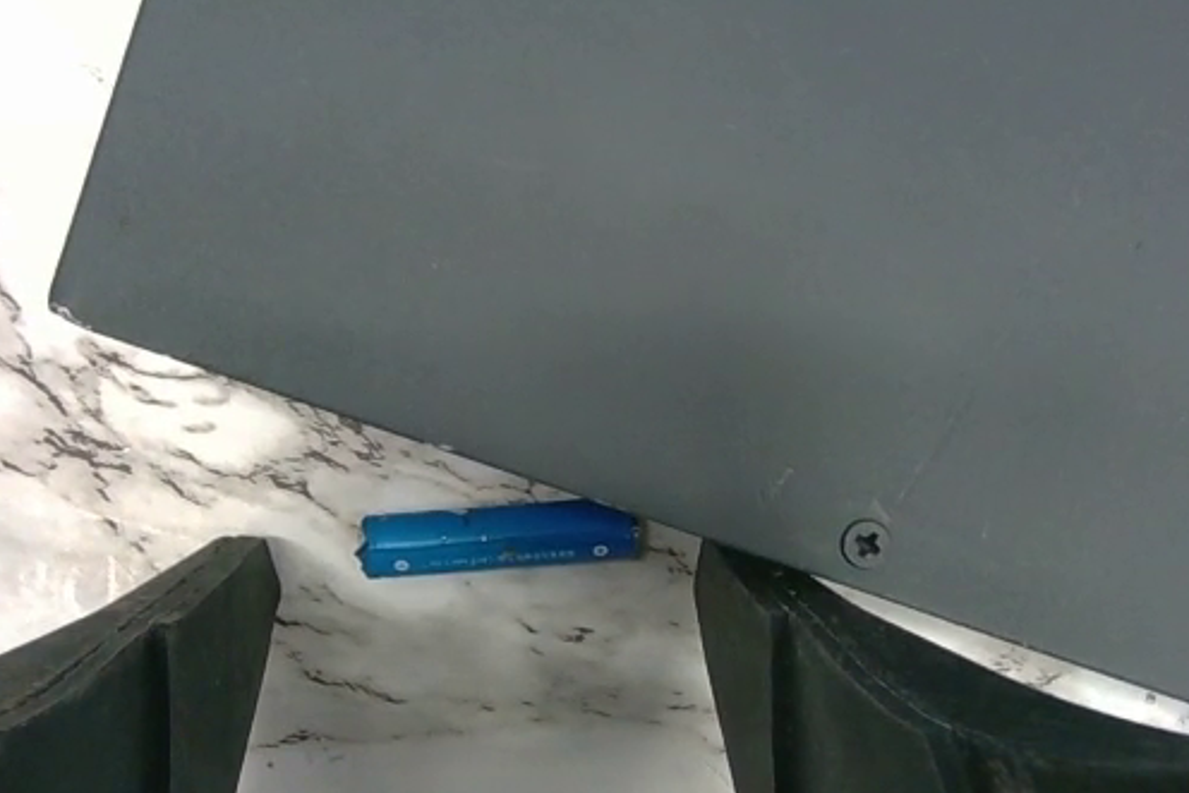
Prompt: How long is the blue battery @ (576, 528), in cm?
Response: 4.4 centimetres

